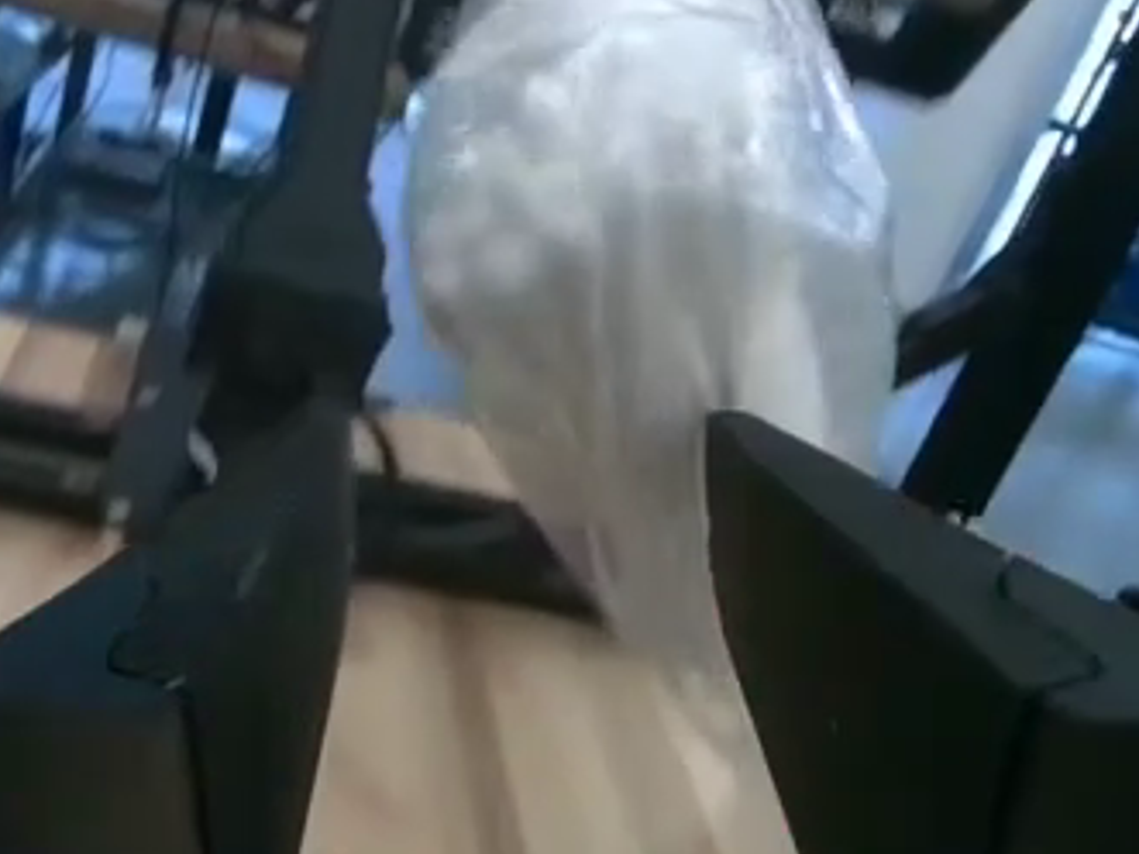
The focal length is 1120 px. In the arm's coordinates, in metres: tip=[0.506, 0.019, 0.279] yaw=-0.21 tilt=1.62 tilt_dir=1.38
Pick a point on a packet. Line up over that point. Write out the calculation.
Packet: pixel (645, 256)
Where the gripper would land: below the image
Gap right in the image: about 0.007 m
Gap up in the image: about 0.017 m
Image right, in the arm's axes = (cos(yaw), sin(yaw)) = (cos(-0.21), sin(-0.21)) = (0.978, -0.208)
Image up, in the arm's axes = (-sin(yaw), cos(yaw)) = (0.208, 0.978)
Move = gap right * image right + gap up * image up = 0.007 * (0.978, -0.208) + 0.017 * (0.208, 0.978) = (0.010, 0.015) m
New position = tip + move = (0.506, 0.019) + (0.010, 0.015) = (0.516, 0.034) m
Length of the move = sqrt(0.010^2 + 0.015^2) = 0.018 m
Lined up before the move (within 0.02 m)? 0.018 < 0.02, so yes
